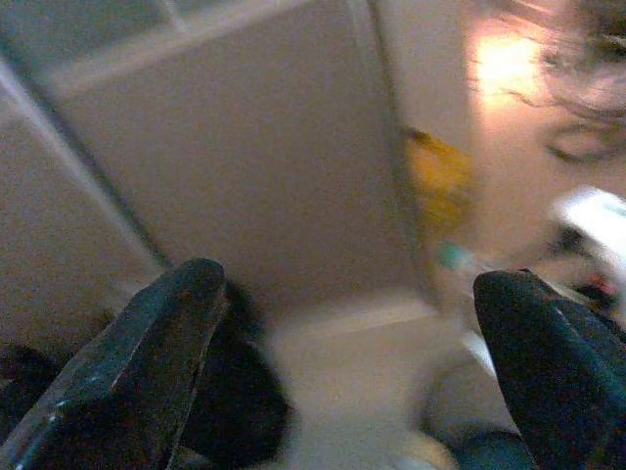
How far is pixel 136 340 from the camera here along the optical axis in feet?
0.214

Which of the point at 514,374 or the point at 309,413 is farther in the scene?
the point at 309,413

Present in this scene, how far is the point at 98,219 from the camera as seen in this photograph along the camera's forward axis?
929mm

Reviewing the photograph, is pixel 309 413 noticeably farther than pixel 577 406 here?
Yes

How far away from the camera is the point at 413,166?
2.885 ft

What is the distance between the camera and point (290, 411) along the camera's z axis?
1.004 meters

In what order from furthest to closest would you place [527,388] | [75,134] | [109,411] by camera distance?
[75,134], [527,388], [109,411]

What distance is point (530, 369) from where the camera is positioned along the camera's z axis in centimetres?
7.7

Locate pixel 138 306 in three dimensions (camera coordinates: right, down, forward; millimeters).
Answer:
(-33, 13, 74)

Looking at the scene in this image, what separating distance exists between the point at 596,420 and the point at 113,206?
999 millimetres

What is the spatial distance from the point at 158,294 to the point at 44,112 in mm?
933

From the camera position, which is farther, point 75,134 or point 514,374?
point 75,134

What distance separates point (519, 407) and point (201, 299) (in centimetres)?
7.0

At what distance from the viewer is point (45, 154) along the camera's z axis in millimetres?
839

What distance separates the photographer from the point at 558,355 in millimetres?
69

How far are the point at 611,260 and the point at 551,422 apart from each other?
0.240 m

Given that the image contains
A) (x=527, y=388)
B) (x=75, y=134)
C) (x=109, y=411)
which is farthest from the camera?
(x=75, y=134)

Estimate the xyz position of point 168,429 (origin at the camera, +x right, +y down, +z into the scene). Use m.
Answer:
(-0.027, 0.035, 0.072)

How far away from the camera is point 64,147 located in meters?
0.835

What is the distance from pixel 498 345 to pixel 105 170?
0.950 m

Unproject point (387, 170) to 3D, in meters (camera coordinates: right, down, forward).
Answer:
(0.159, -0.144, 0.883)

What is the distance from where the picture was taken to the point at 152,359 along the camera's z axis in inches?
2.59

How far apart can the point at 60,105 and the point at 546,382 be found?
3.167ft
